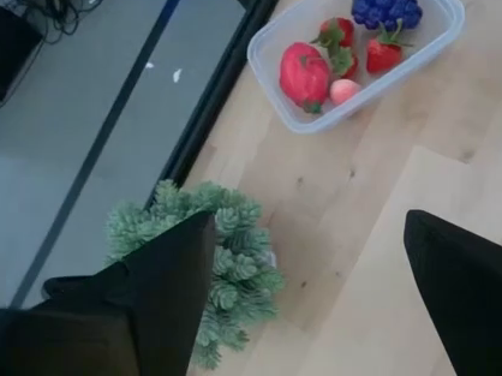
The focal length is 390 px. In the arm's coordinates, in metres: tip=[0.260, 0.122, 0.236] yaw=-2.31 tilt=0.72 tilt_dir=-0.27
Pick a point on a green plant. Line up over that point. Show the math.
Green plant: at (246, 281)
Where the gripper would land: (399, 261)
Gap right in the picture ≈ -0.102 m
Gap up in the picture ≈ -0.016 m
Picture right, in the arm's axes = (cos(yaw), sin(yaw)) = (cos(-2.31), sin(-2.31)) = (-0.674, -0.739)
Picture up, in the arm's axes = (-sin(yaw), cos(yaw)) = (0.739, -0.674)
Move = gap right · picture right + gap up · picture up = -0.102 · (-0.674, -0.739) + (-0.016) · (0.739, -0.674) = (0.057, 0.086) m
Goal = tip + move = (0.260, 0.122) + (0.057, 0.086) = (0.317, 0.208) m
Distance to move = √(0.057² + 0.086²) = 0.103 m
Already lined up (within 0.02 m)? 0.103 ≥ 0.02, so no
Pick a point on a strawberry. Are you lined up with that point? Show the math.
Strawberry: at (386, 46)
Where the gripper would land: (399, 261)
Gap right in the picture ≈ 0.009 m, ignoring height (the point only appears left of the landing spot because of the viewpoint)
Gap up in the picture ≈ 0.183 m
Picture right, in the arm's axes = (cos(yaw), sin(yaw)) = (cos(-2.31), sin(-2.31)) = (-0.674, -0.739)
Picture up, in the arm's axes = (-sin(yaw), cos(yaw)) = (0.739, -0.674)
Move = gap right · picture right + gap up · picture up = 0.009 · (-0.674, -0.739) + 0.183 · (0.739, -0.674) = (0.129, -0.130) m
Goal = tip + move = (0.260, 0.122) + (0.129, -0.130) = (0.389, -0.008) m
Distance to move = √(0.129² + (-0.130)²) = 0.183 m
Lined up (within 0.02 m)? 0.183 ≥ 0.02, so no
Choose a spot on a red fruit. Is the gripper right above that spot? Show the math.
Red fruit: at (305, 73)
Where the gripper would land: (399, 261)
Gap right in the picture ≈ -0.063 m
Gap up in the picture ≈ 0.164 m
Picture right, in the arm's axes = (cos(yaw), sin(yaw)) = (cos(-2.31), sin(-2.31)) = (-0.674, -0.739)
Picture up, in the arm's axes = (-sin(yaw), cos(yaw)) = (0.739, -0.674)
Move = gap right · picture right + gap up · picture up = -0.063 · (-0.674, -0.739) + 0.164 · (0.739, -0.674) = (0.164, -0.064) m
Goal = tip + move = (0.260, 0.122) + (0.164, -0.064) = (0.424, 0.058) m
Distance to move = √(0.164² + (-0.064)²) = 0.176 m
Lined up (within 0.02 m)? 0.176 ≥ 0.02, so no
